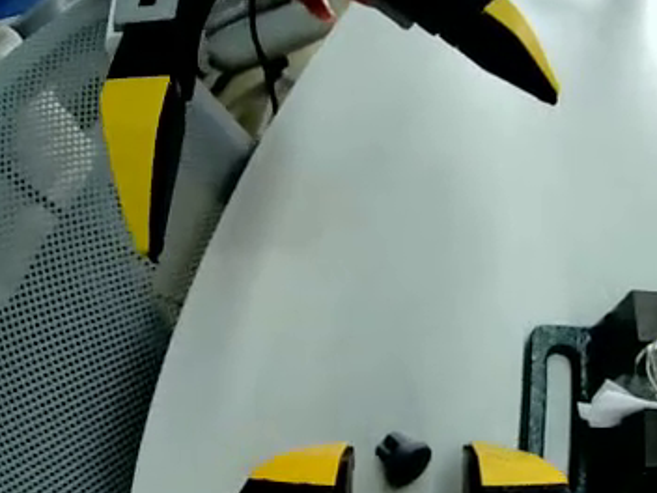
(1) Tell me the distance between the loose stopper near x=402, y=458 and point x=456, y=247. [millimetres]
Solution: roughly 100 mm
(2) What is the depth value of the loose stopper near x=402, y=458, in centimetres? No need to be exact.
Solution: It's 12 cm away.
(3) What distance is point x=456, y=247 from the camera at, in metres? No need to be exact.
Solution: About 0.18 m.
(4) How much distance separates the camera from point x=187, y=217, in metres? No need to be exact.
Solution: Depth: 0.24 m.
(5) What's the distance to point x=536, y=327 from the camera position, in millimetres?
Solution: Looks like 140 mm.
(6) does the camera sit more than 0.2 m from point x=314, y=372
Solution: No.
